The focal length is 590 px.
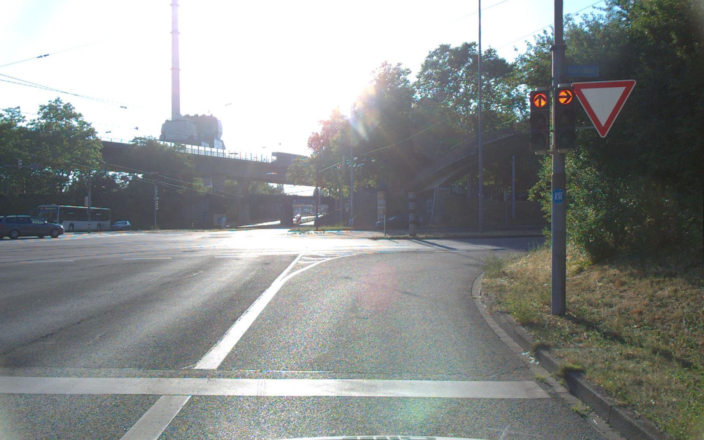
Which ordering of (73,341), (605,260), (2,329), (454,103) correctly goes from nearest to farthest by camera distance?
(73,341) < (2,329) < (605,260) < (454,103)

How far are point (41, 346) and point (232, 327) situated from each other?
7.49 ft

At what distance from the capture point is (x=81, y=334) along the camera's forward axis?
7.46 metres

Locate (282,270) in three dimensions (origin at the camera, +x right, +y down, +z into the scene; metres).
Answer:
(-2.01, 1.38, 15.91)

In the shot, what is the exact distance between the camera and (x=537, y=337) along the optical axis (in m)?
7.03

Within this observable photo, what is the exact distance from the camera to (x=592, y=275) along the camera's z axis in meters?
11.0

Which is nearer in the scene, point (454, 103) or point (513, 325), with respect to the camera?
point (513, 325)

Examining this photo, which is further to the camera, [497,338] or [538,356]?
[497,338]

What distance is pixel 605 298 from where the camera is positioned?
8.83 metres

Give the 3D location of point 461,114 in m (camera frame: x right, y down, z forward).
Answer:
(13.14, -12.21, 74.66)

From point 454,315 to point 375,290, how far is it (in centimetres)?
304

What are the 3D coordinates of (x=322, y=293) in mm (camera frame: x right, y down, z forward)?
(-668, 1405, 11295)

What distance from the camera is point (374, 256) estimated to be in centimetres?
2050

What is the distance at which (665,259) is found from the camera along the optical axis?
10111mm

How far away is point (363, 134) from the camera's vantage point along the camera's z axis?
79080mm

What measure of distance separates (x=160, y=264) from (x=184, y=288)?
5764 millimetres

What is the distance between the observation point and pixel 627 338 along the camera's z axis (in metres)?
6.58

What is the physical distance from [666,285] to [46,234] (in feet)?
131

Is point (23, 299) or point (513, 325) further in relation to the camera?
point (23, 299)

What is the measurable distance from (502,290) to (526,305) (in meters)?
2.72

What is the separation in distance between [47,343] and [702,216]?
8836 millimetres

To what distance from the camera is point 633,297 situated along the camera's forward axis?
871cm

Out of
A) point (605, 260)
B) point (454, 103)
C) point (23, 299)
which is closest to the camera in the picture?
point (23, 299)
